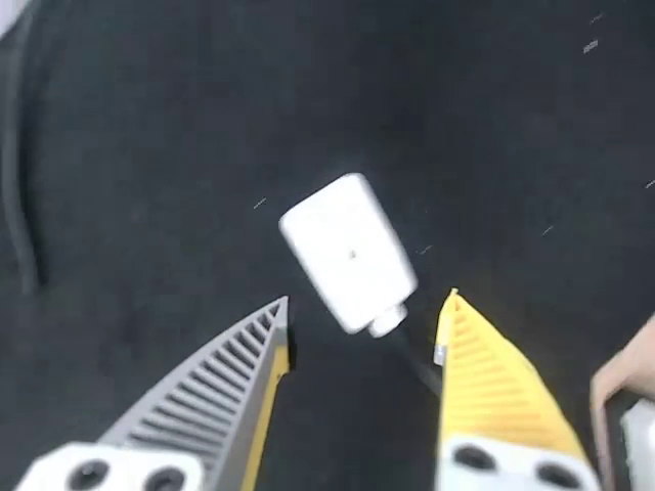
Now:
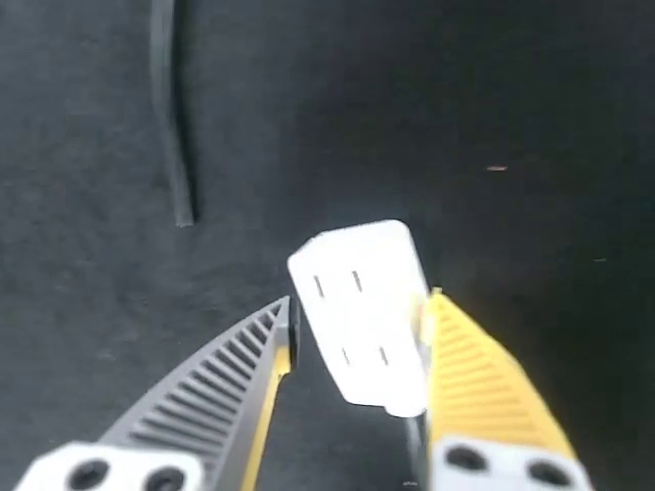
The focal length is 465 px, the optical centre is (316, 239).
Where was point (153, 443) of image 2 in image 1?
on the gripper
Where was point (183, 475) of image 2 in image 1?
on the gripper
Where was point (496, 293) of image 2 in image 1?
hidden
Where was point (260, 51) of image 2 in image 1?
[66, 179]
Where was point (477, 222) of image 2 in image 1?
[245, 263]
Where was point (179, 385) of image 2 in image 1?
on the gripper
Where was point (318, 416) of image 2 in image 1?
hidden
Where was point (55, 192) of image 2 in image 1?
out of view
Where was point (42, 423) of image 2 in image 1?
out of view
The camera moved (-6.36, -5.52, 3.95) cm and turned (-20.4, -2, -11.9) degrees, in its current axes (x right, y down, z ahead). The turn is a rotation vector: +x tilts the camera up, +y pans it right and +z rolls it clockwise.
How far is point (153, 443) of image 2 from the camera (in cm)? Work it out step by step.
In image 1: it moves with the camera, so can't triangulate
Depth ~ 7.9 cm
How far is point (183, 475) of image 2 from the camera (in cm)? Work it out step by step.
In image 1: it moves with the camera, so can't triangulate
Depth ~ 7.0 cm
